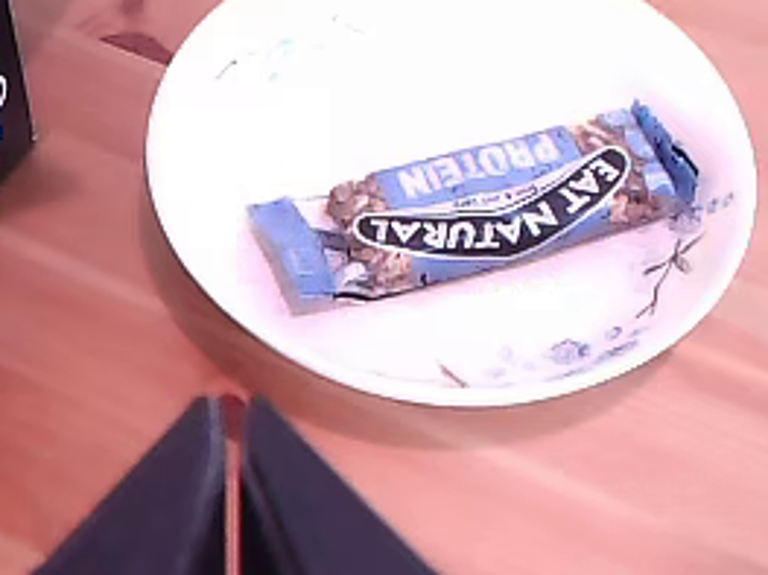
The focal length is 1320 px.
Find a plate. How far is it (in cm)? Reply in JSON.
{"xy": [264, 56], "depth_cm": 48.1}
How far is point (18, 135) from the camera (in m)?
0.47
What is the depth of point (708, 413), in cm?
40.8
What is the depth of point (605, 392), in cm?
41.4
